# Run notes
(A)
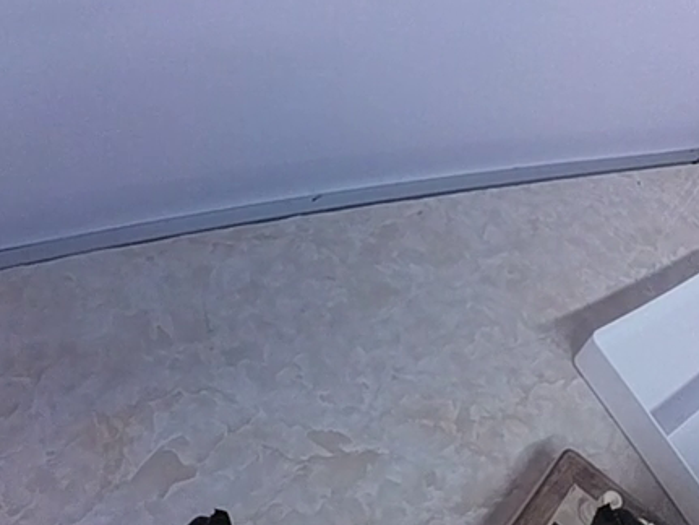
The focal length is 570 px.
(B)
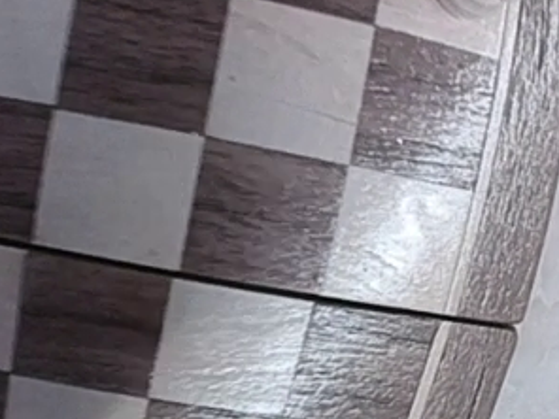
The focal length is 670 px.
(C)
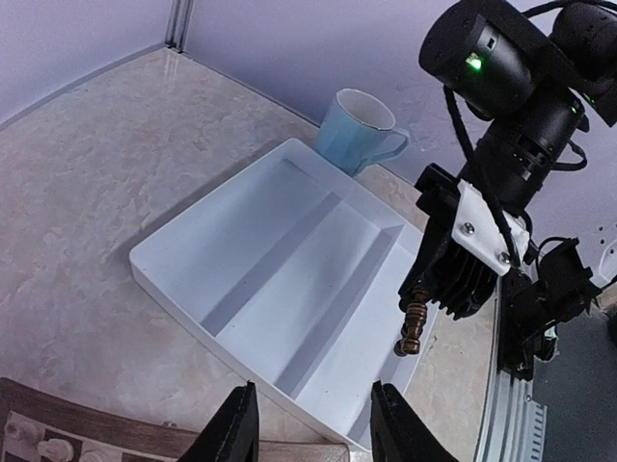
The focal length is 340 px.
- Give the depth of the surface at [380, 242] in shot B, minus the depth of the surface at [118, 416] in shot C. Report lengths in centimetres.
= -5.1
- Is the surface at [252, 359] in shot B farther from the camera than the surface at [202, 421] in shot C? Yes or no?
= No.
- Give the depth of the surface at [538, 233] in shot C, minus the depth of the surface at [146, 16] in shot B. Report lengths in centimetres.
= 44.0
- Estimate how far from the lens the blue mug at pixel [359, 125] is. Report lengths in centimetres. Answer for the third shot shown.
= 37.2
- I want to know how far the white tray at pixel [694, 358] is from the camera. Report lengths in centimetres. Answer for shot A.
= 46.4
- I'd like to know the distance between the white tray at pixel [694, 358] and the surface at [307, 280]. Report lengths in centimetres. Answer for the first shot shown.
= 36.4
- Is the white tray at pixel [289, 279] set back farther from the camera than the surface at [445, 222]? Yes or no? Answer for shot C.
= Yes.
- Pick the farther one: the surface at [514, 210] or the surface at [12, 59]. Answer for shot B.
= surface at [514, 210]
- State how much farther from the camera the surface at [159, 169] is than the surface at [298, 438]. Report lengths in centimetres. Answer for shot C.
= 11.6
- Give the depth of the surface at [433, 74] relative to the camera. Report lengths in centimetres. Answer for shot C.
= 18.3
